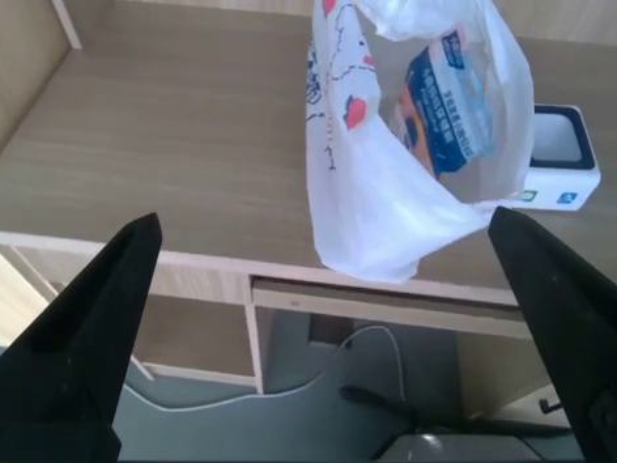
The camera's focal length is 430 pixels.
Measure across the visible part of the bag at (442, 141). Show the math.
True span ≈ 21.2 cm
Edges: (306, 141), (532, 141)
Apparent span = 532 - 306 = 226 px
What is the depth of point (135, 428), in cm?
101.7
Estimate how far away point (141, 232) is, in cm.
11.5
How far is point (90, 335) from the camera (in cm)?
8.6
